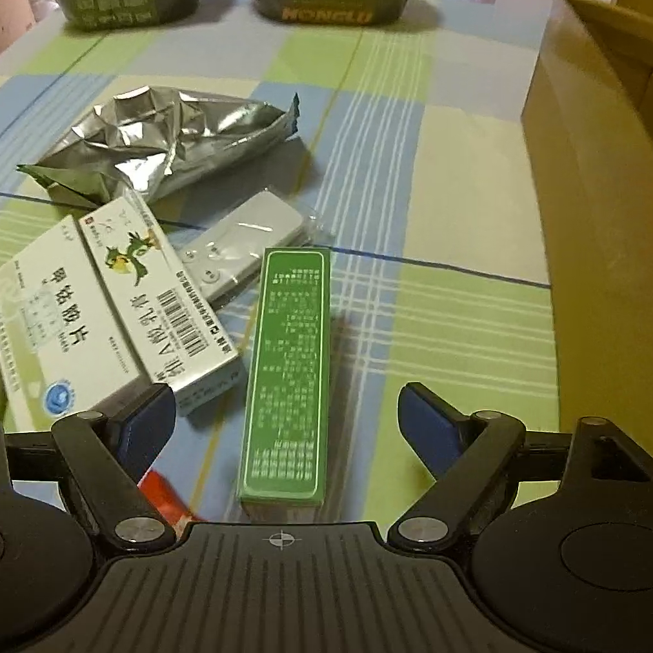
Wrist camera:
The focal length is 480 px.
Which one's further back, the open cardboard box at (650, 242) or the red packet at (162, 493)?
the red packet
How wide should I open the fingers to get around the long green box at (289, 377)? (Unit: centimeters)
3.0 cm
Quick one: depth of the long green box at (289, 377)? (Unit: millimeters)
179 mm
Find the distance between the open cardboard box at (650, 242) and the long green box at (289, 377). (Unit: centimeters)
15.2 cm
